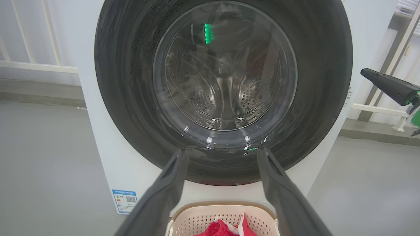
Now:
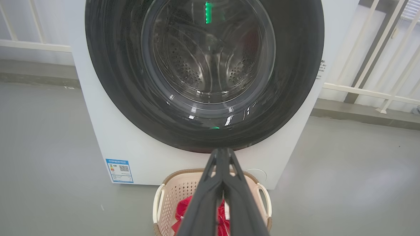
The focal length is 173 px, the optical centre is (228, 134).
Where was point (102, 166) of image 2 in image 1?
[108, 196]
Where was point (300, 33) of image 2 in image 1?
[325, 61]
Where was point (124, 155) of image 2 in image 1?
[131, 186]
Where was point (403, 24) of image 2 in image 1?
[416, 41]
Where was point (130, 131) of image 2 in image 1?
[139, 161]
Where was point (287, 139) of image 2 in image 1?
[308, 171]
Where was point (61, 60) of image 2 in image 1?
[75, 81]
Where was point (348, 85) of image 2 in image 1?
[362, 102]
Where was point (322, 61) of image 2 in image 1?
[349, 88]
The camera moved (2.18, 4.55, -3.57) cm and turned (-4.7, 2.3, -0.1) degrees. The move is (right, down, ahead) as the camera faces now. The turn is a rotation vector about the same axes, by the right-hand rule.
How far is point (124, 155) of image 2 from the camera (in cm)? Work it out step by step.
Match in image 1: (131, 186)
Lens distortion: small
With the camera's turn undone = (131, 186) rotated by (4.7, -2.3, 0.1) degrees = (124, 172)
Shift in y = 172 - 155 = 17 px
Pixels from centre = 172 - 134 = 38 px
Depth = (focal length * move down - pixels from centre * move ahead) / shift = (173 * 4.55 - 38 * (-3.57)) / 17 = (787.15 - (-135.66)) / 17 = 922.81 / 17 = 54.3 cm
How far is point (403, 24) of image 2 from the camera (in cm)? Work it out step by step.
Match in image 1: (416, 41)
Lens distortion: too large to triangulate
Estimated depth ~ 114.8 cm
